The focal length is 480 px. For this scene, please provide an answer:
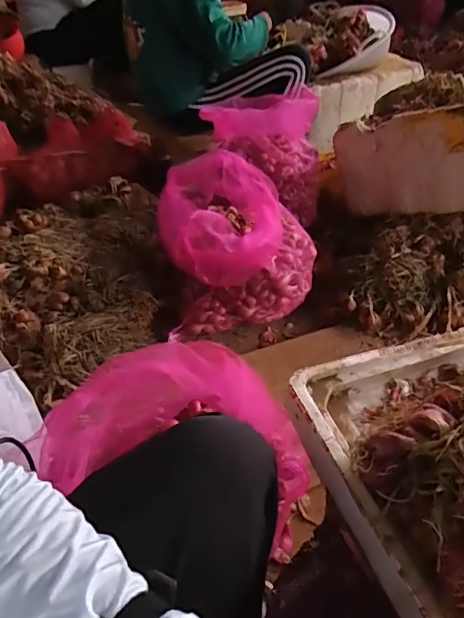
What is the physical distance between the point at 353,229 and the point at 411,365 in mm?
885

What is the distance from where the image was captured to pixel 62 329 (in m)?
1.021

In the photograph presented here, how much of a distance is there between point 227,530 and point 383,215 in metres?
1.143

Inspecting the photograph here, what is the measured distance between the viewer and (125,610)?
28.0 cm

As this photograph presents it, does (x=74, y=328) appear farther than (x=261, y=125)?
No

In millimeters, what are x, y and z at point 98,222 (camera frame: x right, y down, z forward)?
(-358, -233, 1309)

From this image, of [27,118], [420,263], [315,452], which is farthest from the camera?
[27,118]

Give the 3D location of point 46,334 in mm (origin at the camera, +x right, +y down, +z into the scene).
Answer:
(-388, 54, 1021)

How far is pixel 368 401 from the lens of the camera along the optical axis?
0.536m

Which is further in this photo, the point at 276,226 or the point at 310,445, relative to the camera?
the point at 276,226

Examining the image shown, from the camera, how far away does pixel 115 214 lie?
1.362 metres

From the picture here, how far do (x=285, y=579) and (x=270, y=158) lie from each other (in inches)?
41.19

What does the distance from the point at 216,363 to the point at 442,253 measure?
81.5 cm

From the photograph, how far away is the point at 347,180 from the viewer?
140.6cm

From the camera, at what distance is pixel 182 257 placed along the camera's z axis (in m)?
1.080

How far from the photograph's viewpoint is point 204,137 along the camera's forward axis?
1508mm

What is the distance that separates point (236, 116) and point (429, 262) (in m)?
0.638

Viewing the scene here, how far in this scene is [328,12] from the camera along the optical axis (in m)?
1.906

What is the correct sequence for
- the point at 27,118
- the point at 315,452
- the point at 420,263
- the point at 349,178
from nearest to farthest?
the point at 315,452 < the point at 420,263 < the point at 349,178 < the point at 27,118

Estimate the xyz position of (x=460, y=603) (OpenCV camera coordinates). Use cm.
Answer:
(15.8, 20.3, 33.1)

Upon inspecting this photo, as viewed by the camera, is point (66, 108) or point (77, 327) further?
point (66, 108)

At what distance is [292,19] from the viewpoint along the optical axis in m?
1.722

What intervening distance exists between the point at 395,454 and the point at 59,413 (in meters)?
0.510
